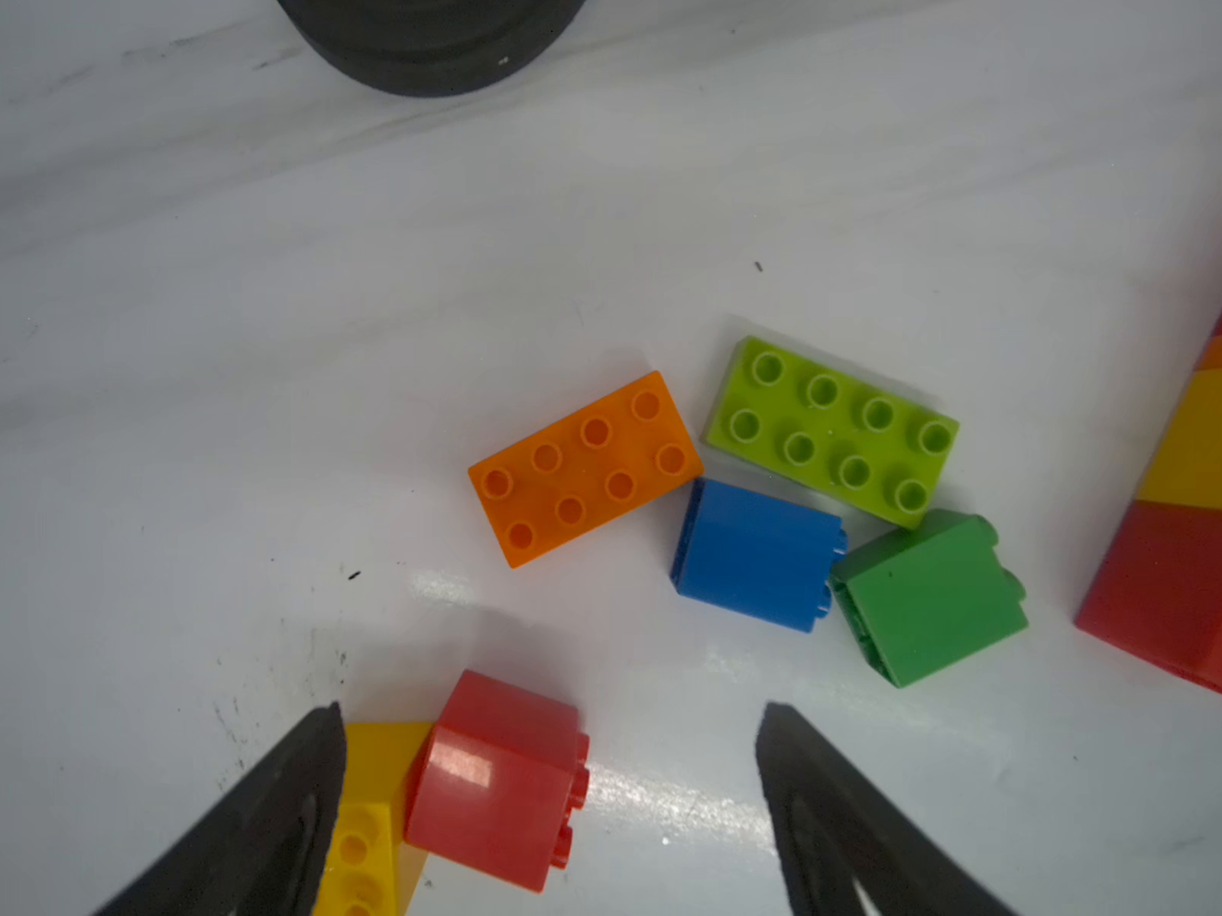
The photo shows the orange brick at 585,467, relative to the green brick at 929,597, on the left.
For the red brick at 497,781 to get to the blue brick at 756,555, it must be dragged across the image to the right.
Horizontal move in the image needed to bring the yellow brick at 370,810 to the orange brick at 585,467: right.
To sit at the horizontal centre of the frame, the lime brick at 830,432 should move left.
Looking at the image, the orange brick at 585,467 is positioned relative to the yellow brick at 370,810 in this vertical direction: up.
